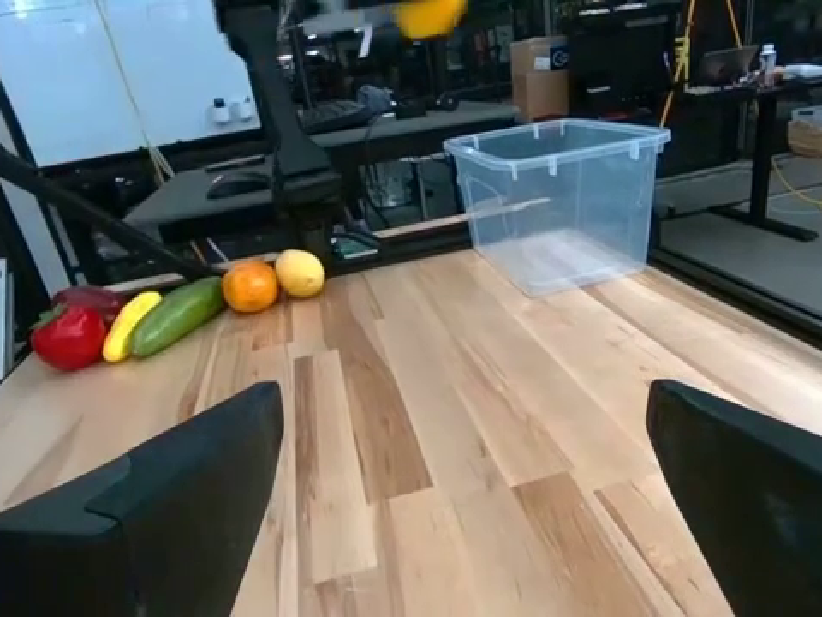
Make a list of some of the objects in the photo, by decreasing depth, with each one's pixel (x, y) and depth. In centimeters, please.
- cardboard box: [538, 65], 234.7 cm
- black standing desk: [180, 209], 103.2 cm
- orange fruit: [247, 287], 65.0 cm
- red bell pepper: [108, 304], 63.7 cm
- green cucumber: [187, 307], 63.3 cm
- yellow banana: [117, 343], 59.3 cm
- red bell pepper: [69, 338], 57.7 cm
- clear plastic bin: [559, 204], 55.3 cm

